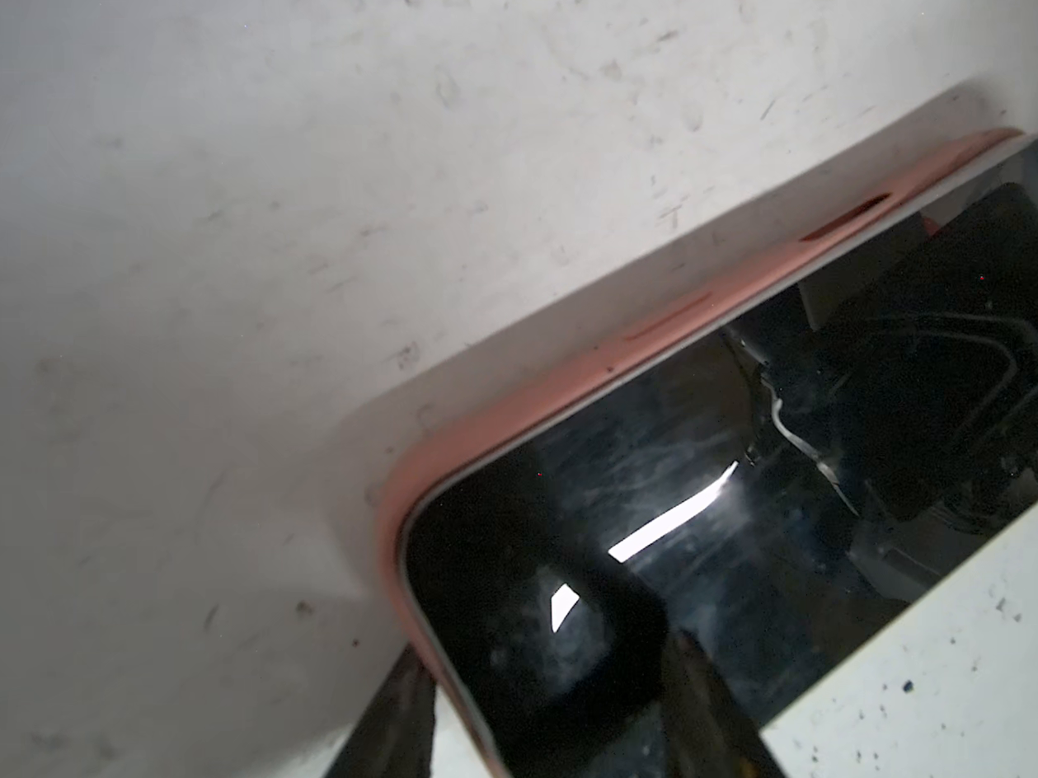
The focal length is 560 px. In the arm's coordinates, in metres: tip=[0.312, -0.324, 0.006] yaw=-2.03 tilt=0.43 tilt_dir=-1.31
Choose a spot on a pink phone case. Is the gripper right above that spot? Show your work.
Pink phone case: pixel (580, 382)
Spot straight below the gripper: (540, 665)
Offset right in the picture: about 0.005 m
Offset up in the picture: about 0.047 m
Picture right, in the arm's axes = (cos(yaw), sin(yaw)) = (cos(-2.03), sin(-2.03)) = (-0.443, -0.896)
Picture up, in the arm's axes = (-sin(yaw), cos(yaw)) = (0.896, -0.443)
Move = offset right * picture right + offset up * picture up = 0.005 * (-0.443, -0.896) + 0.047 * (0.896, -0.443) = (0.040, -0.025) m
New position = tip + move = (0.312, -0.324) + (0.040, -0.025) = (0.352, -0.349) m
Length of the move = sqrt(0.040^2 + (-0.025)^2) = 0.047 m
Lined up (within 0.02 m)? 0.047 >= 0.02, so no
